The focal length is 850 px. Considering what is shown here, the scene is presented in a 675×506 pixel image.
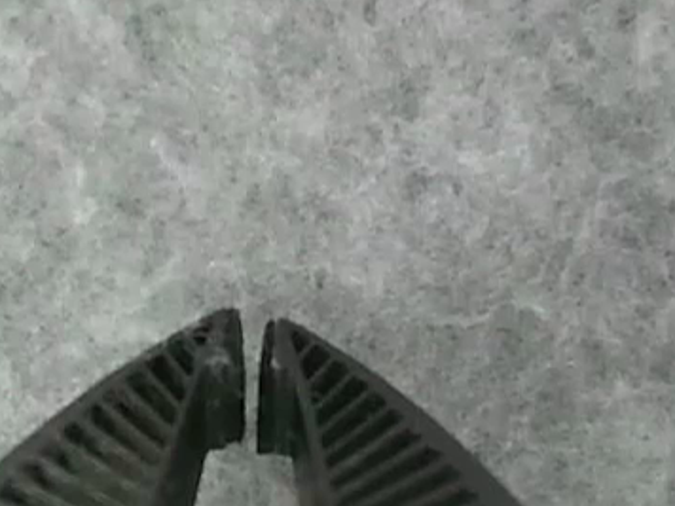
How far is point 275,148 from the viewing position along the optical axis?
13.6 centimetres

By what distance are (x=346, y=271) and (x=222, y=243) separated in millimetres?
20

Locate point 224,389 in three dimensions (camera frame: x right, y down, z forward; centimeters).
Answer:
(-1.5, 1.8, 11.5)

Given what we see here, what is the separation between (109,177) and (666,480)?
10.1cm

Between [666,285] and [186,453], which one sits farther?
[666,285]

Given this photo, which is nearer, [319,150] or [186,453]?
[186,453]

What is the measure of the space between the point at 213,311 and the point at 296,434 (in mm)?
29

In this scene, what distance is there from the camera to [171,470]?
0.099m

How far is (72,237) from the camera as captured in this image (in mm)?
134

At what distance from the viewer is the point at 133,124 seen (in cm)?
13.5

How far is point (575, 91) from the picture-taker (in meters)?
0.141

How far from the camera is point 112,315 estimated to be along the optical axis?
0.134 meters

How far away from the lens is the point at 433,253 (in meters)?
0.138

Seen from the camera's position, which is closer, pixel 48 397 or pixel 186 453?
pixel 186 453

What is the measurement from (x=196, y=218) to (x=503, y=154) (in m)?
0.051

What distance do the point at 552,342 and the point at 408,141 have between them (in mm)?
40

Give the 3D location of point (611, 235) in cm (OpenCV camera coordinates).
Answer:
(4.4, -0.3, 14.1)

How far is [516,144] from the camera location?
0.459 feet

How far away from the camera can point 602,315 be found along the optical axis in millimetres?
140

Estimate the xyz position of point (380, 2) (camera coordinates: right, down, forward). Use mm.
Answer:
(7, -41, 138)
